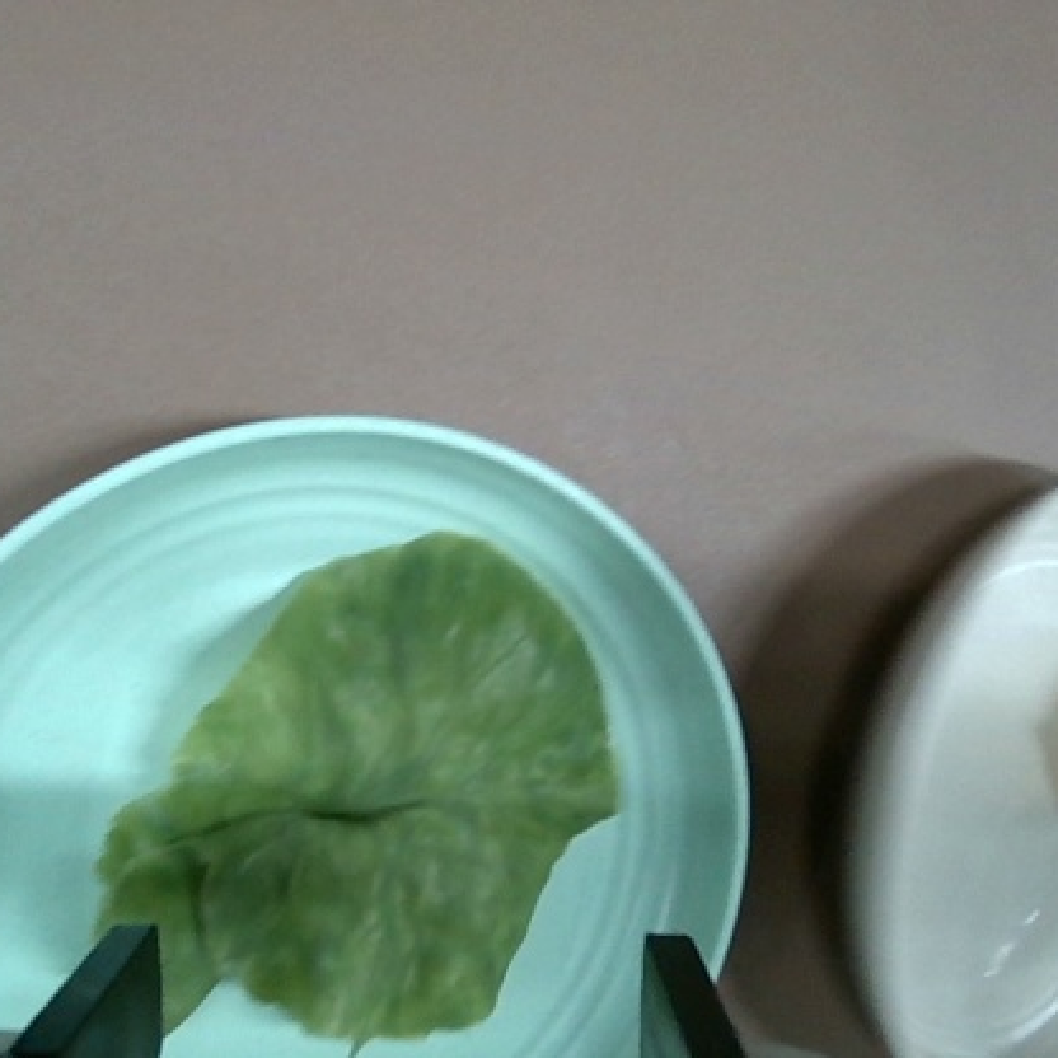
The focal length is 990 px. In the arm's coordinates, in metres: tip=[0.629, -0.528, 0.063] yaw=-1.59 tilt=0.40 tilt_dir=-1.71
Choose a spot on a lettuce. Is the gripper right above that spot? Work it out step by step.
Lettuce: at (362, 825)
Spot straight below the gripper: (323, 882)
Gap right in the image ≈ 0.010 m
Gap up in the image ≈ 0.011 m
Image right, in the arm's axes = (cos(yaw), sin(yaw)) = (cos(-1.59), sin(-1.59)) = (-0.019, -1.000)
Image up, in the arm's axes = (-sin(yaw), cos(yaw)) = (1.000, -0.019)
Move = gap right × image right + gap up × image up = 0.010 × (-0.019, -1.000) + 0.011 × (1.000, -0.019) = (0.011, -0.010) m
New position = tip + move = (0.629, -0.528) + (0.011, -0.010) = (0.640, -0.538) m
Distance to move = √(0.011² + (-0.010)²) = 0.015 m
Lined up (within 0.02 m)? 0.015 < 0.02, so yes
